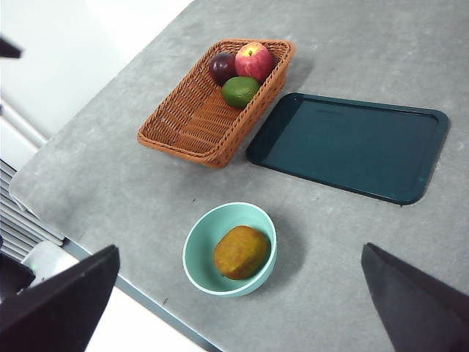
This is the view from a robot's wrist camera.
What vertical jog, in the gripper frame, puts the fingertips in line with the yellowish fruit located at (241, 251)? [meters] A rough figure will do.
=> 0.16 m down
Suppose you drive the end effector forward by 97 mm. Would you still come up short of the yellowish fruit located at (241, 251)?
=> Yes
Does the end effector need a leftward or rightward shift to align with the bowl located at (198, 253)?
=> Left
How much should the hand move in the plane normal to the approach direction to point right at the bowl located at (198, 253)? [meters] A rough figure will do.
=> 0.05 m left, 0.18 m down
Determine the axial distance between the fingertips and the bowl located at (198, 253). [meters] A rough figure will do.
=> Approximately 0.26 m
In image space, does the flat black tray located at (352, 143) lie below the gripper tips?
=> No
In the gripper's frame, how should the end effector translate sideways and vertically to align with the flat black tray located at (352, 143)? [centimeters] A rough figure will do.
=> 17 cm right, 6 cm down
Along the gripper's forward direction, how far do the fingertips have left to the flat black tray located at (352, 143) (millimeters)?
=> Approximately 372 mm
